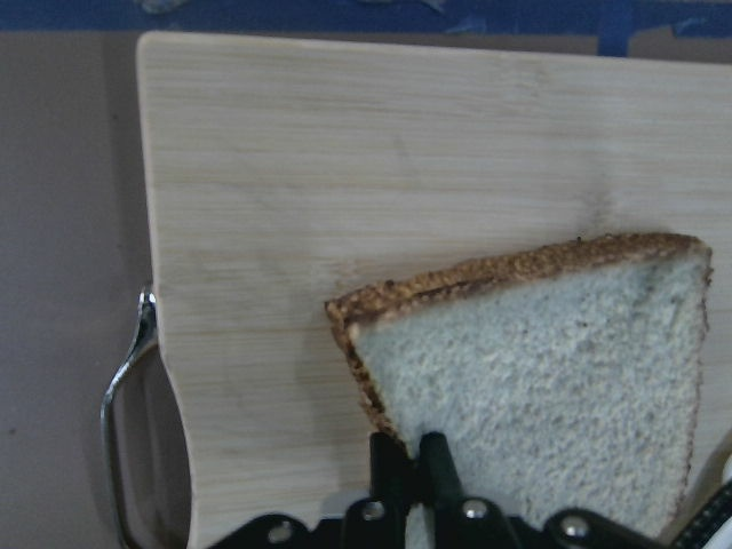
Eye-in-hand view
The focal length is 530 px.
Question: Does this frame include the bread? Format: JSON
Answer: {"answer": true}

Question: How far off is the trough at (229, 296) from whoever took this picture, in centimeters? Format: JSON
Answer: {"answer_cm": null}

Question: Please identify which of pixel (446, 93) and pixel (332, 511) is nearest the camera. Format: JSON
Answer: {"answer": "pixel (446, 93)"}

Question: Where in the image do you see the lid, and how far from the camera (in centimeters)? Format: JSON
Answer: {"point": null, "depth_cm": null}

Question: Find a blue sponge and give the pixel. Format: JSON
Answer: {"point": null}

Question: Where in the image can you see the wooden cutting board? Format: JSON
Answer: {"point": [343, 172]}

